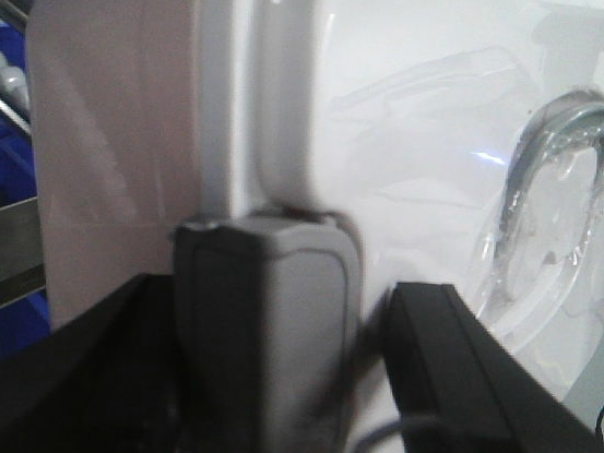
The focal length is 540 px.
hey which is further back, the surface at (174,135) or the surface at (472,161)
The surface at (472,161)

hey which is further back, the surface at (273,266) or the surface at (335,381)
The surface at (335,381)

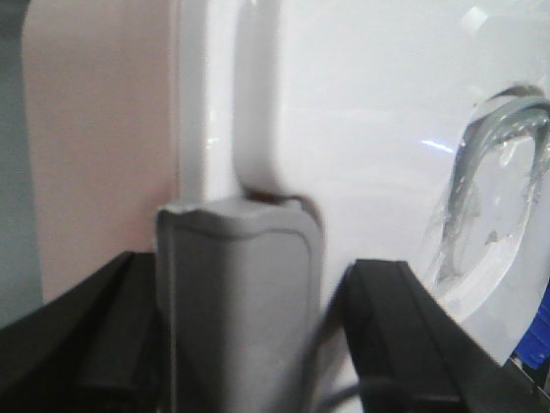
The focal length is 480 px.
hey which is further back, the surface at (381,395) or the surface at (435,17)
The surface at (435,17)

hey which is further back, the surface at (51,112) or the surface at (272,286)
The surface at (51,112)

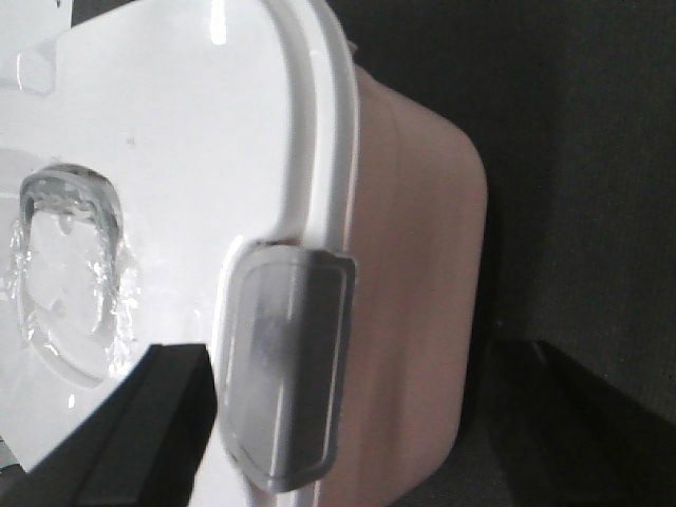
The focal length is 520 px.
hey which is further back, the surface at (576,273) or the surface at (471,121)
The surface at (471,121)

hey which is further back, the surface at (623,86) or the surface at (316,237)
The surface at (623,86)

